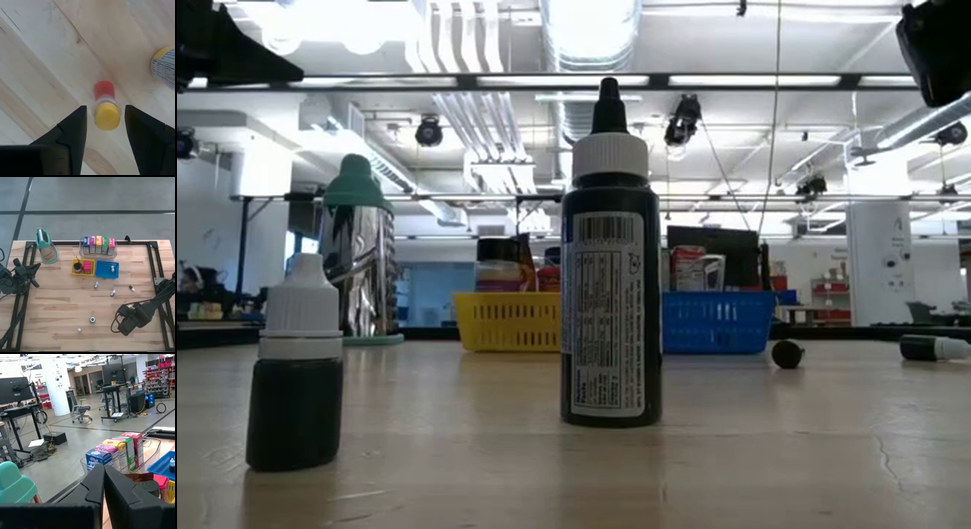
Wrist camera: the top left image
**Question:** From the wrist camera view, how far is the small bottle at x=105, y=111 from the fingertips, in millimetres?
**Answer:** The gap is 13mm.

